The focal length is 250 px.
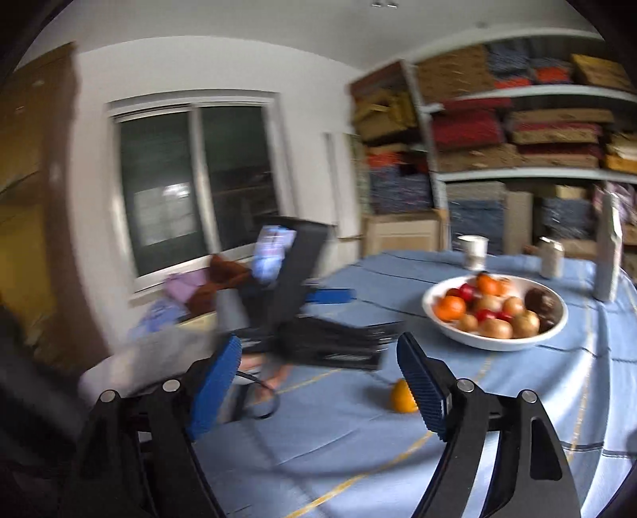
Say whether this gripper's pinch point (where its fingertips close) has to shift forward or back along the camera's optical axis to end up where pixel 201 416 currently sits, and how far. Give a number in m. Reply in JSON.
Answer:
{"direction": "back", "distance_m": 0.062}

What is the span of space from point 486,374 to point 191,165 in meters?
1.551

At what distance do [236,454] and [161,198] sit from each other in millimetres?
1377

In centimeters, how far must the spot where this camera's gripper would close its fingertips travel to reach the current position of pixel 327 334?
5.8

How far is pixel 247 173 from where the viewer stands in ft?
4.681

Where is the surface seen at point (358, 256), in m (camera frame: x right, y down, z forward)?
(0.303, -0.119, 1.904)

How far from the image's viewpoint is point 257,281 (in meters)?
0.187

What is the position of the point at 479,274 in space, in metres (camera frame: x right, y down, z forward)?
(0.300, 0.006, 0.391)

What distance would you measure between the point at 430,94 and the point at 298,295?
5.375 feet

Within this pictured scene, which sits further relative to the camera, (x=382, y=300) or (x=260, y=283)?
(x=382, y=300)

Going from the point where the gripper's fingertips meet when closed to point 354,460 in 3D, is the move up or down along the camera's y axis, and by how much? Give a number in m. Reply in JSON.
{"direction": "down", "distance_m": 0.126}

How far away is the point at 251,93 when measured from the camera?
4.255 feet

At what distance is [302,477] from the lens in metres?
0.150

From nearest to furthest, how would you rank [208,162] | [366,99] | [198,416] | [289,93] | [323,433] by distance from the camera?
[198,416], [323,433], [208,162], [289,93], [366,99]

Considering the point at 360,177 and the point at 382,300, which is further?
the point at 360,177

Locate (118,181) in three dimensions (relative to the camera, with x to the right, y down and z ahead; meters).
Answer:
(-1.116, -0.500, 0.941)

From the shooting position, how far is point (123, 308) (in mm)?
1010

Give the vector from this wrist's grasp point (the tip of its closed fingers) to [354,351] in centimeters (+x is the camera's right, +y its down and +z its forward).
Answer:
(2.4, 2.2, 4.5)

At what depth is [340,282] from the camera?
25.47 inches

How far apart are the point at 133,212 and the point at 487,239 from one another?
80.40 inches

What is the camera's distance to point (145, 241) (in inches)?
43.03

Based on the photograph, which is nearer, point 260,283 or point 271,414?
point 260,283

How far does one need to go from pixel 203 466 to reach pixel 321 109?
6.603 feet

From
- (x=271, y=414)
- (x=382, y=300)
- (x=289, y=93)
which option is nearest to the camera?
(x=271, y=414)

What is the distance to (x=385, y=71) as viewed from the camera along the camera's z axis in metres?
1.386

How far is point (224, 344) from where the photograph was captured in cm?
10.2

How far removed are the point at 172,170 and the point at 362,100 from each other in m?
1.510
